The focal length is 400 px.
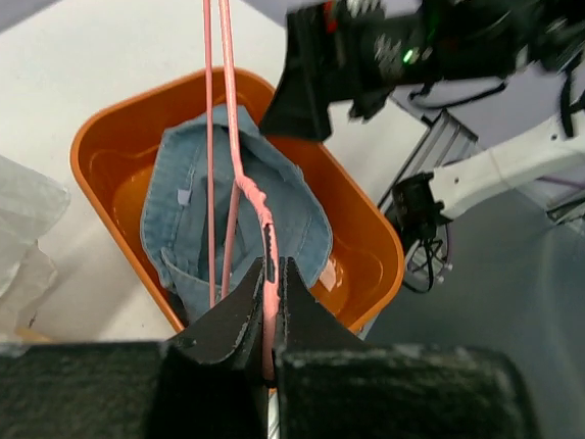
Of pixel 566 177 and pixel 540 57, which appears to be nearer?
pixel 540 57

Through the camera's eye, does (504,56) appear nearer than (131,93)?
Yes

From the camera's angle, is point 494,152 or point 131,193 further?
point 131,193

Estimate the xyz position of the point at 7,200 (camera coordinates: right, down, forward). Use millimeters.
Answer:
(-214, -14, 299)

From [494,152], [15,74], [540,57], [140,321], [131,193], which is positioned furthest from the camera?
[15,74]

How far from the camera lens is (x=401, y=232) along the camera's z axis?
2.037 feet

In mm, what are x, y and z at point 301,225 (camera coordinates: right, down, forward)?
(12, 7, 506)

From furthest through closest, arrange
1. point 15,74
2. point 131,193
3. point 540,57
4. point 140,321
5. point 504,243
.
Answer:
point 504,243, point 15,74, point 131,193, point 140,321, point 540,57

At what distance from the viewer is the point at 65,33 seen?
0.722 metres

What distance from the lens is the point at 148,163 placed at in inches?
23.97

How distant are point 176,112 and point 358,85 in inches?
12.96

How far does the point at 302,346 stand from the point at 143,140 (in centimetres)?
55.3

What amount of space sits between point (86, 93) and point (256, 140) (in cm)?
40.5

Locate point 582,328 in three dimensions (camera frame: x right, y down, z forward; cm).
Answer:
(52.2, 19.5, 71.3)

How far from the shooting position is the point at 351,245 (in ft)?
1.921

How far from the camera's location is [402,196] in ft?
1.927

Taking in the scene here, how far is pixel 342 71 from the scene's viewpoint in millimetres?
318

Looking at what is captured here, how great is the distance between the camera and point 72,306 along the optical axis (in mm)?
541

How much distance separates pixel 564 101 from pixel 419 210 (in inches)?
8.33

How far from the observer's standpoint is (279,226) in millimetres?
531

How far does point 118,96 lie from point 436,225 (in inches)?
22.26

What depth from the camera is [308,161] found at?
1.857 ft

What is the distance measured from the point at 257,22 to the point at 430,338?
2.315 ft
